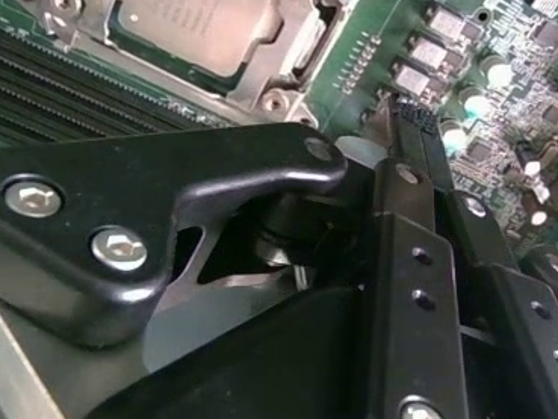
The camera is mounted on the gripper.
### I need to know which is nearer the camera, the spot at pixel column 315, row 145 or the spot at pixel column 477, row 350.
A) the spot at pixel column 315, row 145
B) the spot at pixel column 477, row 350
B

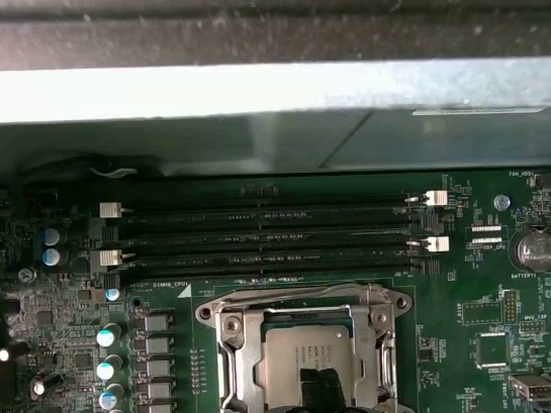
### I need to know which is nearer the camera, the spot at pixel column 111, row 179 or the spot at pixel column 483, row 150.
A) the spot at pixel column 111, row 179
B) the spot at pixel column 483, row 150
B

